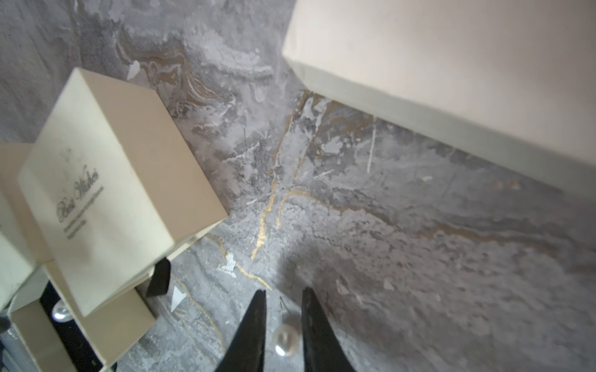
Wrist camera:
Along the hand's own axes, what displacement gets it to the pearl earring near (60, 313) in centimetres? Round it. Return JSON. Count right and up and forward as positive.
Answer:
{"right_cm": -14, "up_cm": -4, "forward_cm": 2}
